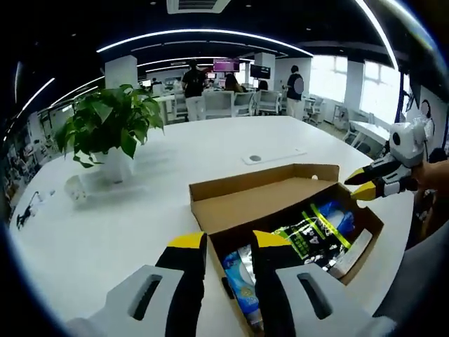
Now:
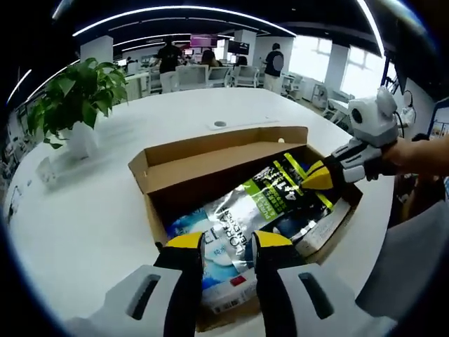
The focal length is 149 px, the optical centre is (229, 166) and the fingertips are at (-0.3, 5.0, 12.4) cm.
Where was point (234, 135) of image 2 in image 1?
[272, 173]
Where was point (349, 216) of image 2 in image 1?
[372, 244]
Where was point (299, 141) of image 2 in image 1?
[331, 179]
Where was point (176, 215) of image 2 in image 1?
[228, 251]
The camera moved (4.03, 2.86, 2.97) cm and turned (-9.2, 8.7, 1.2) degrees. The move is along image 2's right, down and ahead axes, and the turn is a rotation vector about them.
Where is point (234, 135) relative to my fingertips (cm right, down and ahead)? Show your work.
Same point in image 1: (272, 173)
Lens distortion: too large to triangulate
Depth ≈ 35.7 cm
Right of the camera ≈ 1.2 cm
Down from the camera ≈ -7.6 cm
From the fingertips = (right, down, depth) - fingertips = (1.2, -7.6, 35.7) - (-0.3, 5.0, 12.4) = (1.5, -12.6, 23.3) cm
If I closed now, would that point be between the fingertips? no
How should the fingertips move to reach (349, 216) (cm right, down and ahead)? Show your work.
Same point in image 1: (372, 244)
Lens distortion: too large to triangulate
Depth ≈ 15.3 cm
Right of the camera ≈ 17.3 cm
Down from the camera ≈ 7.2 cm
From the fingertips = (right, down, depth) - fingertips = (17.3, 7.2, 15.3) - (-0.3, 5.0, 12.4) = (17.6, 2.2, 2.9) cm
If I closed now, would that point be between the fingertips? no
